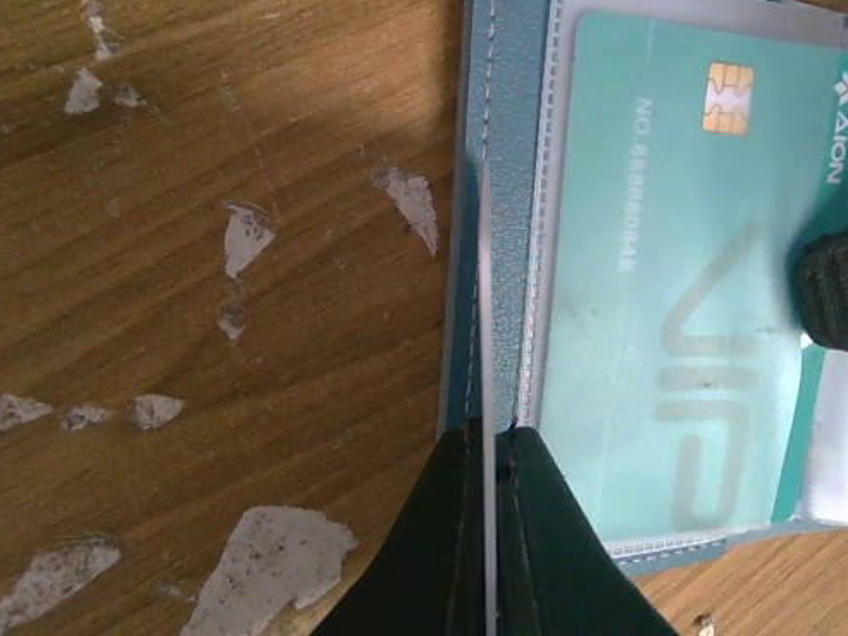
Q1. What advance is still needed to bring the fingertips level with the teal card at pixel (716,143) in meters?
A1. The teal card at pixel (716,143) lies ahead of the gripper tips, along the gripper axis, by 0.034 m.

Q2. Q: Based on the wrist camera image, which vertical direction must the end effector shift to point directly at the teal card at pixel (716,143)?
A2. In the wrist camera image, pointing straight at the teal card at pixel (716,143) requires the gripper to move up.

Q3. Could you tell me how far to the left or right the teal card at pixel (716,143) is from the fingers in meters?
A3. The TCP must translate sideways to align with the teal card at pixel (716,143), by 0.036 m right.

